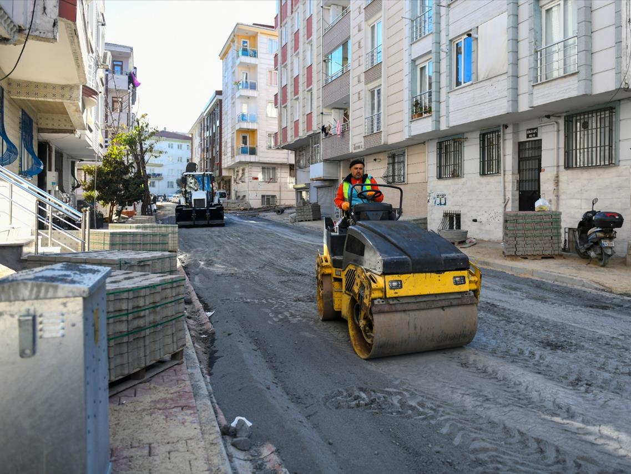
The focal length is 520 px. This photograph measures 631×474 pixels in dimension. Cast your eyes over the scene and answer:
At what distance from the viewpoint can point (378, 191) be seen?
22.9 ft

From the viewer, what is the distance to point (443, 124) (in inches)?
733

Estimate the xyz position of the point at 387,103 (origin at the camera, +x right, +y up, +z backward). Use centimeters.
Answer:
(322, 597, -2310)

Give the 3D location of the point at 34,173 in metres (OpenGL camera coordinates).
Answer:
(-8.73, 1.98, -16.27)

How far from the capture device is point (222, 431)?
12.6 feet

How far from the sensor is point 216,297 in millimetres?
9180

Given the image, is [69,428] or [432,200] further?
[432,200]

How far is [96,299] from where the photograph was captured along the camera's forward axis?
2662 millimetres

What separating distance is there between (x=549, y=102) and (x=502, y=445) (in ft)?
41.1

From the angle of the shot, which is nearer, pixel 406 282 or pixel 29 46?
pixel 406 282

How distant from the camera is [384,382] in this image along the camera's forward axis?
15.7 feet

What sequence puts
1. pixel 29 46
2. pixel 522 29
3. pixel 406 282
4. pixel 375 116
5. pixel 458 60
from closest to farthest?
pixel 406 282
pixel 29 46
pixel 522 29
pixel 458 60
pixel 375 116

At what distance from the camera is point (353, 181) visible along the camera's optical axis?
7.11m

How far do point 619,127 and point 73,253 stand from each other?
12.9m

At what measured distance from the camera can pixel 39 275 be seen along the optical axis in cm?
249

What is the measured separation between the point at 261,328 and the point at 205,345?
2.94 feet

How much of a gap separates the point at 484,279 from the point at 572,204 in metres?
5.73

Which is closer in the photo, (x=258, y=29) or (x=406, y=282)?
(x=406, y=282)

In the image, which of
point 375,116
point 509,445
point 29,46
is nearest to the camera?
point 509,445

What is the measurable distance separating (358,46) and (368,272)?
2276cm

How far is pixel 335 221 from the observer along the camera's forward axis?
24.7ft

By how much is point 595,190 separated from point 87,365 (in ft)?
46.4

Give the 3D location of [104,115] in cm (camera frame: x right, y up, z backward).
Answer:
(-1361, 783, -3364)
